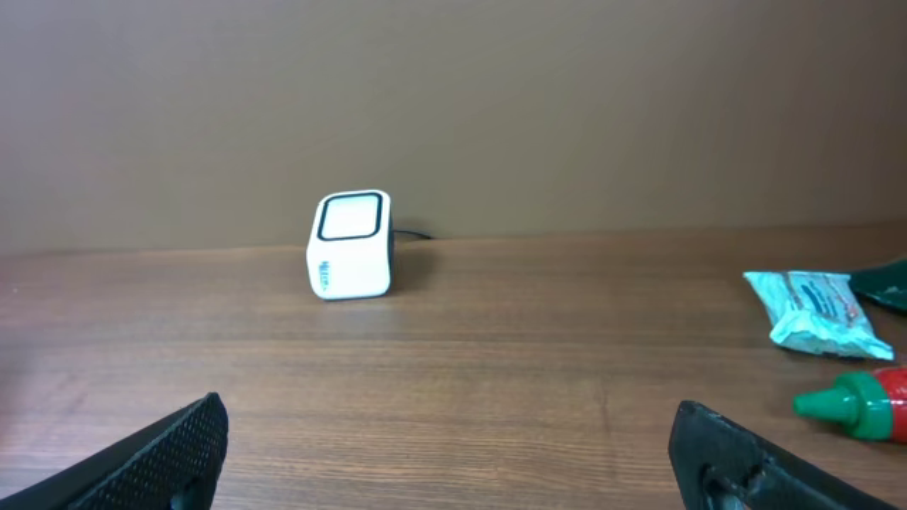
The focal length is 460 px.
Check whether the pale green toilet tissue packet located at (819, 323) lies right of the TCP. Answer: yep
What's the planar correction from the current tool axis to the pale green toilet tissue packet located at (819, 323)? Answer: It's 11.5 in to the right and 5.0 in down in the gripper's frame.
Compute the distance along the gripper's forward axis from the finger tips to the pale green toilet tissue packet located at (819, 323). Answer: 9.2 in more.
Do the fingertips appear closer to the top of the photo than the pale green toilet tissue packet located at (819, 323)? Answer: Nope.
